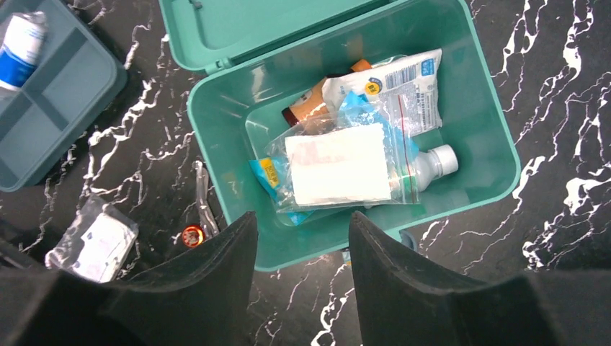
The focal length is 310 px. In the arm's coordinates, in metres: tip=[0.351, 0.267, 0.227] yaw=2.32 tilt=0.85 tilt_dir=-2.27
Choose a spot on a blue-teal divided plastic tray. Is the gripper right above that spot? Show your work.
Blue-teal divided plastic tray: at (75, 83)
Spot straight below the gripper: (322, 192)
Offset right in the image ≈ -0.309 m
Offset up in the image ≈ 0.129 m
Image right, in the arm's axes = (cos(yaw), sin(yaw)) = (cos(2.32), sin(2.32)) = (-0.681, 0.732)
Image up, in the arm's axes = (-sin(yaw), cos(yaw)) = (-0.732, -0.681)
Move = offset right × image right + offset up × image up = -0.309 × (-0.681, 0.732) + 0.129 × (-0.732, -0.681) = (0.116, -0.314) m
New position = tip + move = (0.351, 0.267) + (0.116, -0.314) = (0.467, -0.047) m
Length of the move = √(0.116² + (-0.314)²) = 0.335 m
Lined up (within 0.02 m)? 0.335 ≥ 0.02, so no
